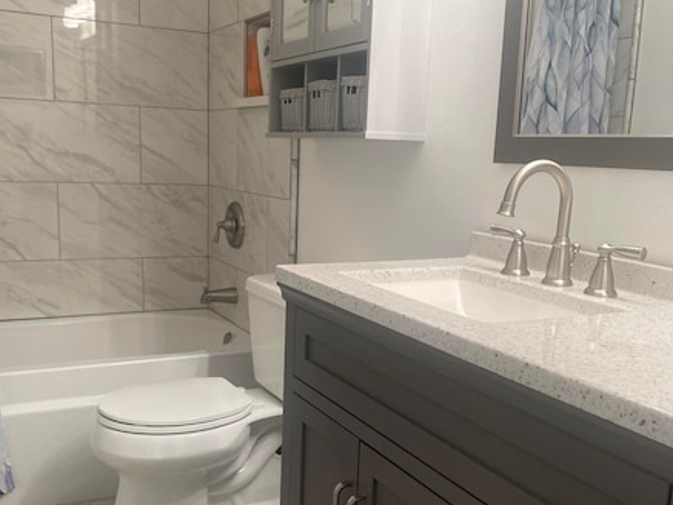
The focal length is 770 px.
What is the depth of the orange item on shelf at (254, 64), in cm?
278.7
